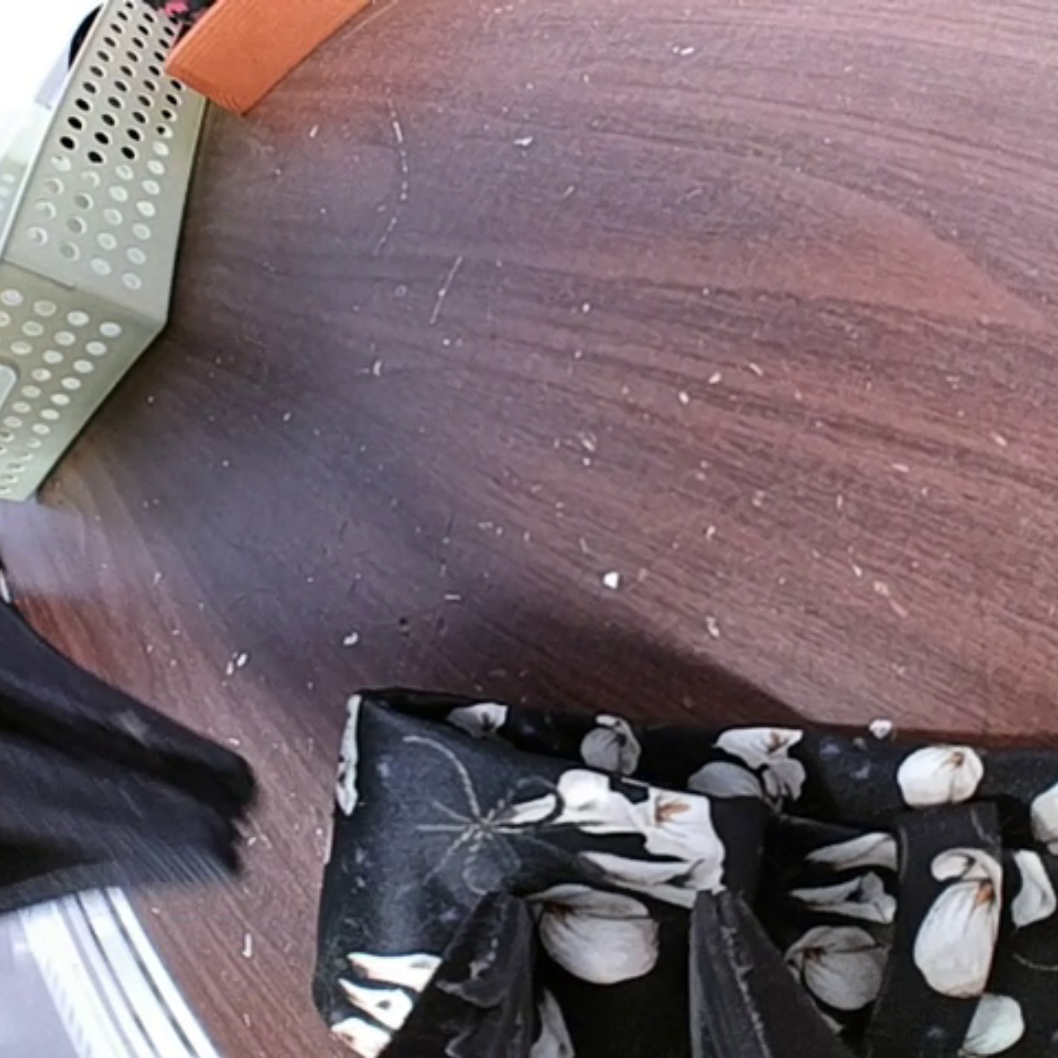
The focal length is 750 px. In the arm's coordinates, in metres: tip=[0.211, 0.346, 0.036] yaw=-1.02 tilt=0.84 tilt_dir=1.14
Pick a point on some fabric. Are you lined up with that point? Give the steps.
Fabric: pixel (556, 887)
Spot straight below the gripper: (611, 926)
Error right in the picture ≈ -0.004 m
Error up in the picture ≈ 0.007 m
Picture right, in the arm's axes = (cos(yaw), sin(yaw)) = (cos(-1.02), sin(-1.02)) = (0.523, -0.852)
Picture up, in the arm's axes = (-sin(yaw), cos(yaw)) = (0.852, 0.523)
Move = error right × picture right + error up × picture up = -0.004 × (0.523, -0.852) + 0.007 × (0.852, 0.523) = (0.004, 0.007) m
Target = tip + move = (0.211, 0.346) + (0.004, 0.007) = (0.215, 0.353) m
Length of the move = √(0.004² + 0.007²) = 0.008 m
Lined up (within 0.02 m)? 0.008 < 0.02, so yes
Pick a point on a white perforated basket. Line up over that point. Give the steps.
White perforated basket: pixel (62, 292)
Spot straight below the gripper: (611, 926)
Error right in the picture ≈ -0.224 m
Error up in the picture ≈ 0.178 m
Picture right, in the arm's axes = (cos(yaw), sin(yaw)) = (cos(-1.02), sin(-1.02)) = (0.523, -0.852)
Picture up, in the arm's axes = (-sin(yaw), cos(yaw)) = (0.852, 0.523)
Move = error right × picture right + error up × picture up = -0.224 × (0.523, -0.852) + 0.178 × (0.852, 0.523) = (0.035, 0.284) m
Target = tip + move = (0.211, 0.346) + (0.035, 0.284) = (0.246, 0.630) m
Length of the move = √(0.035² + 0.284²) = 0.286 m
Already lined up (within 0.02 m)? 0.286 ≥ 0.02, so no
